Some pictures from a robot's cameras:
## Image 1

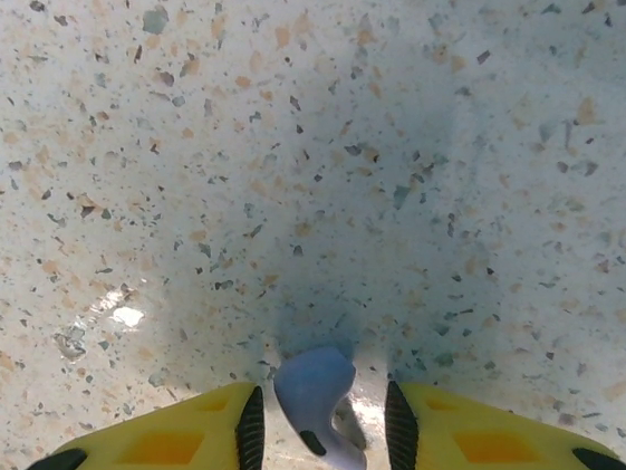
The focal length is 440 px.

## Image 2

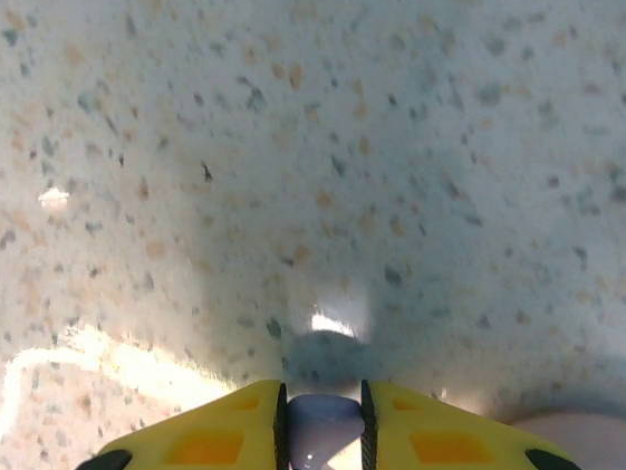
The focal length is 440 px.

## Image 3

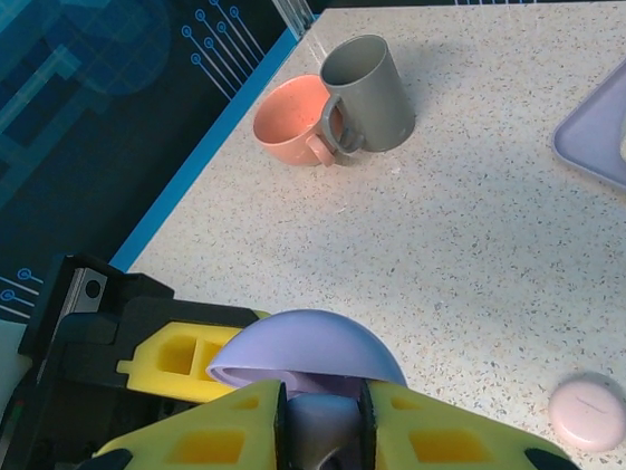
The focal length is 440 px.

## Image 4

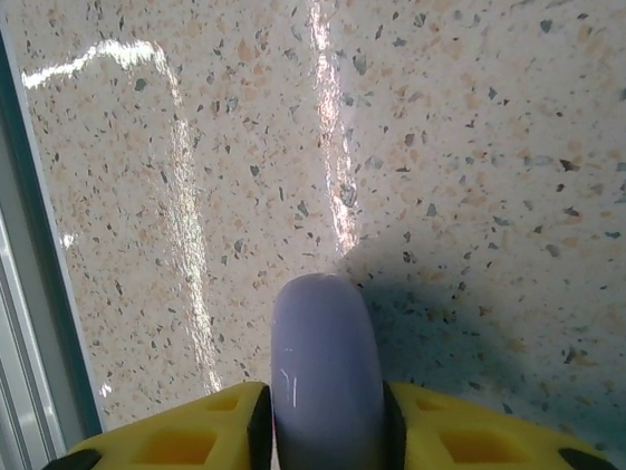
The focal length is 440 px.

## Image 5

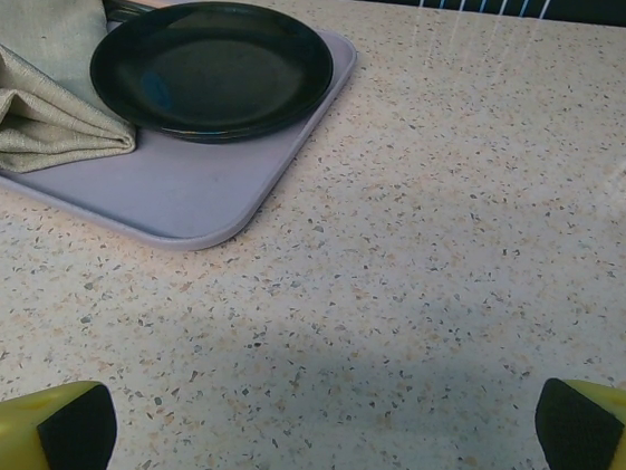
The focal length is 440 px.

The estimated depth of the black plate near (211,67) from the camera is 28.8cm.
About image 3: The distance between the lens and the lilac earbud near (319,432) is 8.3cm.
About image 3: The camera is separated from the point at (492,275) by 40.6cm.
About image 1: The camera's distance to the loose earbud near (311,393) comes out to 8.4cm.
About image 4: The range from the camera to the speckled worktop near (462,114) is 9.0cm.
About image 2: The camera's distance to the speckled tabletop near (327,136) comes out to 7.2cm.
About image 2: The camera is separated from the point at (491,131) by 6.9cm.
